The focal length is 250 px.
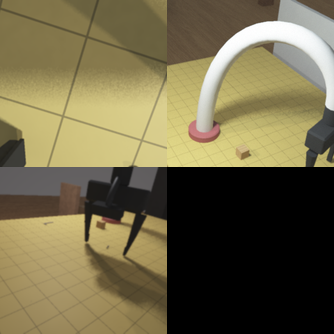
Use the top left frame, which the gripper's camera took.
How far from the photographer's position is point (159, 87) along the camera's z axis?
0.347 feet

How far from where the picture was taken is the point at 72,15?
103 mm

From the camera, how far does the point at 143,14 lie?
3.87 inches

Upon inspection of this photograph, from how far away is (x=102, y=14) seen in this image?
101mm

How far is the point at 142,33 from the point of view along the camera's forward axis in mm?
100
